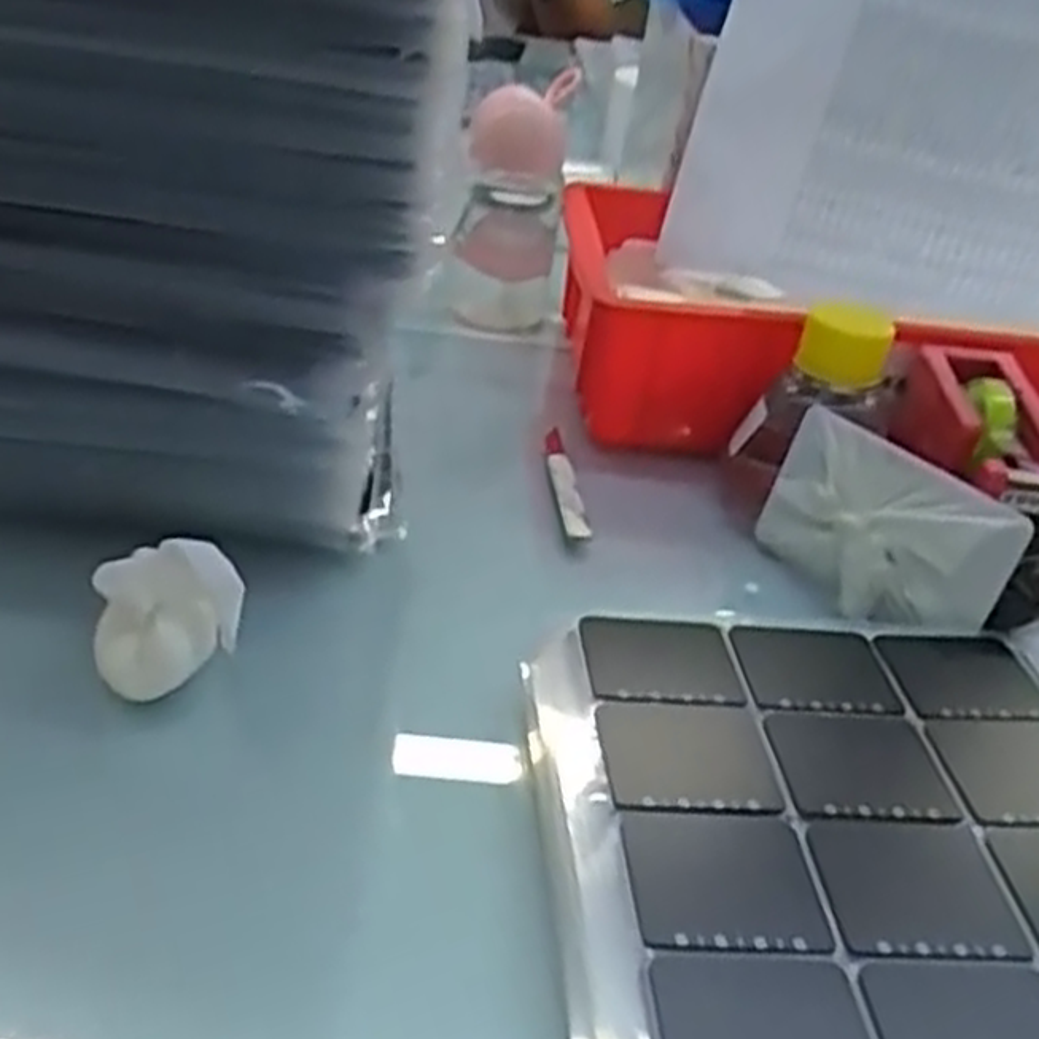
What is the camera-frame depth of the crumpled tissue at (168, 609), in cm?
42.7
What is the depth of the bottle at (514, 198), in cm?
73.6
